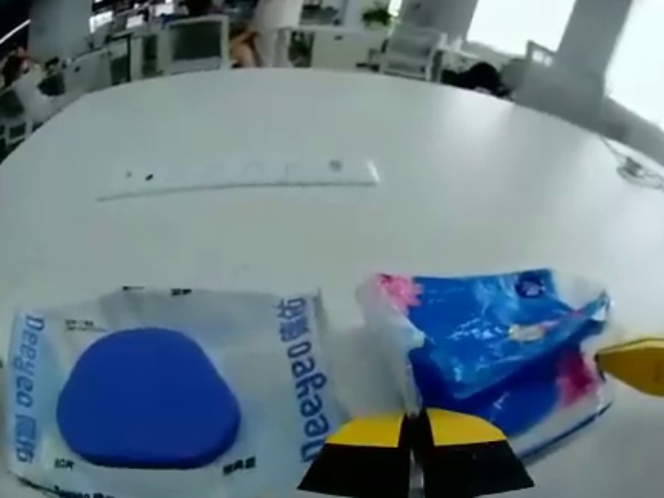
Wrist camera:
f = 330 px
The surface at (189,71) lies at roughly one thousand eight hundred sixteen millimetres from the camera.
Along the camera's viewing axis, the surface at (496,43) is two thousand eight hundred thirty millimetres out.
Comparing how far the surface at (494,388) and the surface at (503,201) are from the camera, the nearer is the surface at (494,388).
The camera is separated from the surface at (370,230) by two hundred fifty-four millimetres.
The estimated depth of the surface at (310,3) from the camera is four thousand fifty-one millimetres.
